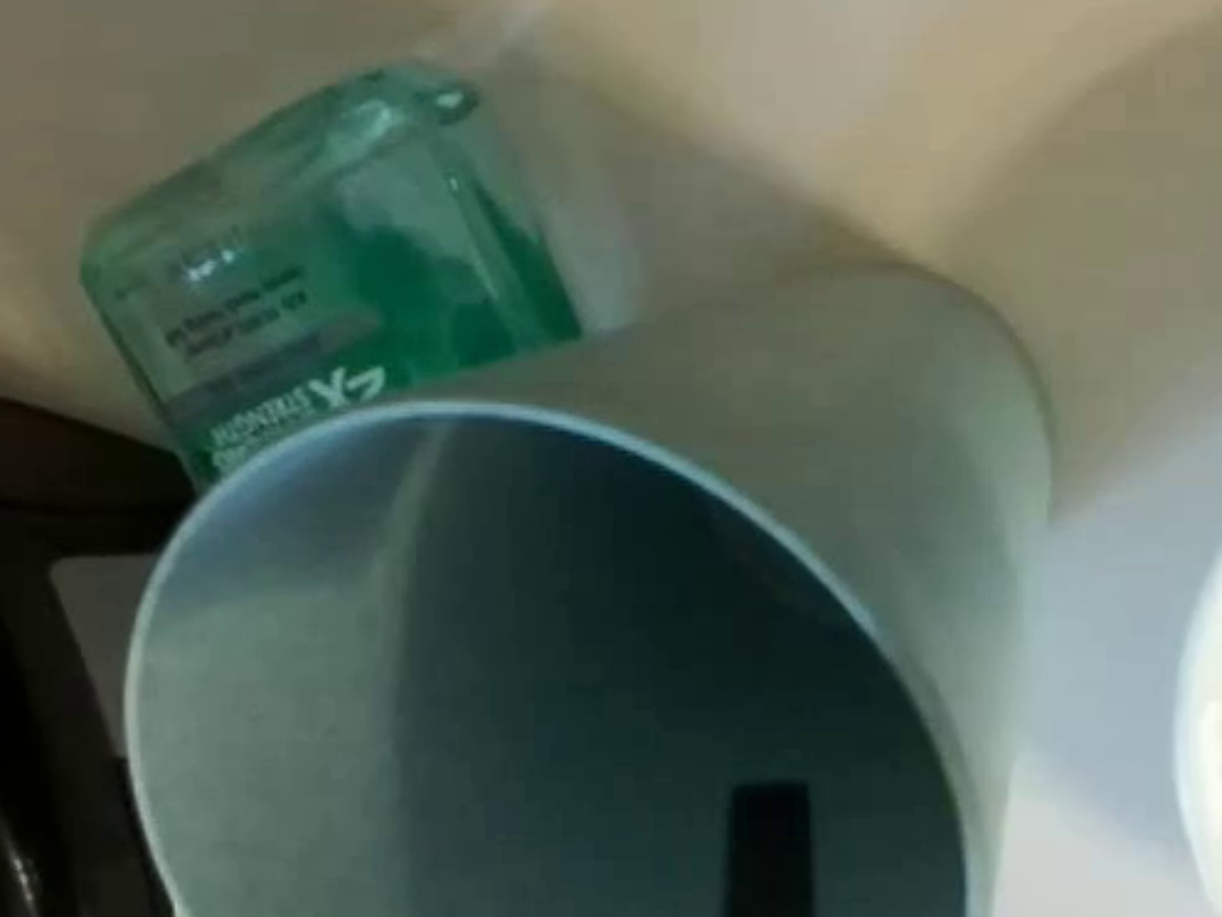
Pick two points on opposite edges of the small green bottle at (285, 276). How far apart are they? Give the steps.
Actual span ≈ 6.5 cm
Edges: (115, 344), (530, 180)
Apparent span = √((530 - 115)² + (344 - 180)²) = 446 px
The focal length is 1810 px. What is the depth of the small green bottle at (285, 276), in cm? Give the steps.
Depth = focal length · actual span / apparent span = 1810 · 6.5 / 446 = 26.4 cm
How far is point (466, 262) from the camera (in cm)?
25.8
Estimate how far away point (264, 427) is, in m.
0.264
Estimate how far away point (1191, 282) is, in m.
0.256
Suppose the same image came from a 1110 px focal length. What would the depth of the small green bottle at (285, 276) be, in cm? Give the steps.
Depth = focal length · actual span / apparent span = 1110 · 6.5 / 446 = 16.2 cm
